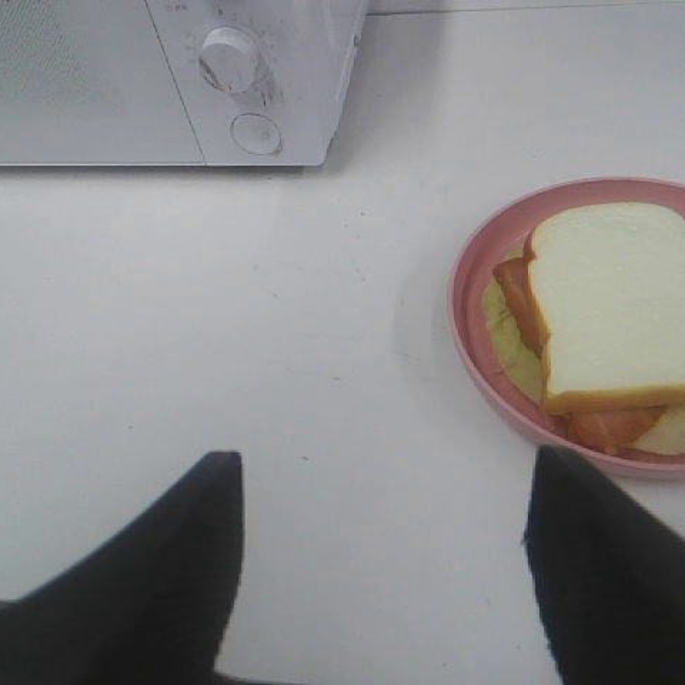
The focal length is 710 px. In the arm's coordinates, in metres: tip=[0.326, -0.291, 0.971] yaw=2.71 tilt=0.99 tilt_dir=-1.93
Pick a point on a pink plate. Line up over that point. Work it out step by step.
Pink plate: at (478, 307)
Where the gripper would land: below the image
Offset right in the image ≈ 0.039 m
Offset up in the image ≈ 0.207 m
Image right, in the arm's axes = (cos(yaw), sin(yaw)) = (cos(2.71), sin(2.71)) = (-0.908, 0.418)
Image up, in the arm's axes = (-sin(yaw), cos(yaw)) = (-0.418, -0.908)
Move = offset right · image right + offset up · image up = 0.039 · (-0.908, 0.418) + 0.207 · (-0.418, -0.908) = (-0.122, -0.172) m
New position = tip + move = (0.326, -0.291) + (-0.122, -0.172) = (0.204, -0.463) m
Distance to move = √((-0.122)² + (-0.172)²) = 0.211 m
Lined up before the move (within 0.02 m)? 0.211 ≥ 0.02, so no
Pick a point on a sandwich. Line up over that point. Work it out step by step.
Sandwich: at (634, 321)
Where the gripper would land: below the image
Offset right in the image ≈ 0.115 m
Offset up in the image ≈ 0.167 m
Image right, in the arm's axes = (cos(yaw), sin(yaw)) = (cos(2.71), sin(2.71)) = (-0.908, 0.418)
Image up, in the arm's axes = (-sin(yaw), cos(yaw)) = (-0.418, -0.908)
Move = offset right · image right + offset up · image up = 0.115 · (-0.908, 0.418) + 0.167 · (-0.418, -0.908) = (-0.174, -0.104) m
New position = tip + move = (0.326, -0.291) + (-0.174, -0.104) = (0.152, -0.395) m
Distance to move = √((-0.174)² + (-0.104)²) = 0.203 m
Lined up before the move (within 0.02 m)? 0.203 ≥ 0.02, so no
